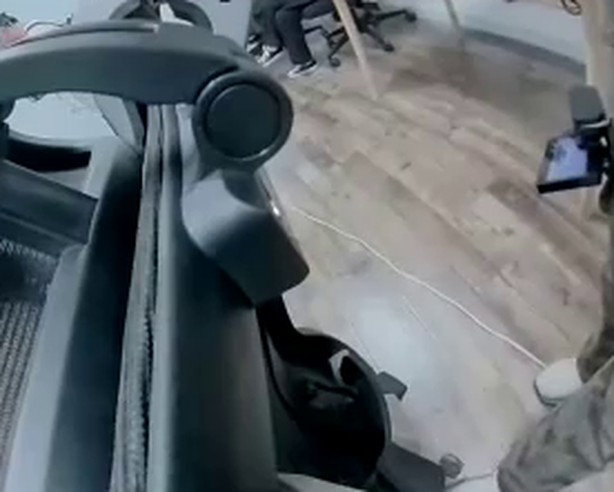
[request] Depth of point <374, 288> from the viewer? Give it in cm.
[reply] 122 centimetres
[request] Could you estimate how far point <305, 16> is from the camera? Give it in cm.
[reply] 221 centimetres
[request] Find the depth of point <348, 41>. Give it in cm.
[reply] 248 centimetres
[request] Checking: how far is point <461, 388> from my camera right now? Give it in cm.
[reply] 90 centimetres
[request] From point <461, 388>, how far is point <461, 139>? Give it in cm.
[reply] 103 centimetres
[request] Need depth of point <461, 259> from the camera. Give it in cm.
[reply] 114 centimetres
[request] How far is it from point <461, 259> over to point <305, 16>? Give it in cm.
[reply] 198 centimetres
